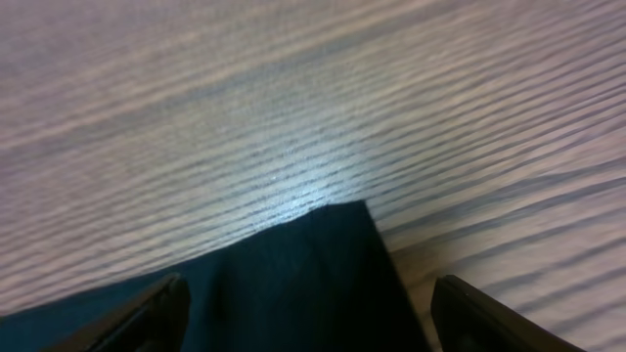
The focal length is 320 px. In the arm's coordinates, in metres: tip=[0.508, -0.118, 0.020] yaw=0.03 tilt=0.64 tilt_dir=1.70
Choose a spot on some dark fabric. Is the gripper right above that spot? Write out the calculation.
Dark fabric: at (298, 291)
Spot straight below the gripper: (315, 280)
Error right in the picture ≈ -0.006 m
Error up in the picture ≈ -0.005 m
Picture right, in the arm's axes = (cos(yaw), sin(yaw)) = (cos(0.03), sin(0.03)) = (1.000, 0.030)
Picture up, in the arm's axes = (-sin(yaw), cos(yaw)) = (-0.030, 1.000)
Move = error right * picture right + error up * picture up = -0.006 * (1.000, 0.030) + (-0.005) * (-0.030, 1.000) = (-0.006, -0.005) m
New position = tip + move = (0.508, -0.118) + (-0.006, -0.005) = (0.502, -0.123) m
Distance to move = sqrt((-0.006)^2 + (-0.005)^2) = 0.008 m
Lined up (within 0.02 m)? 0.008 < 0.02, so yes
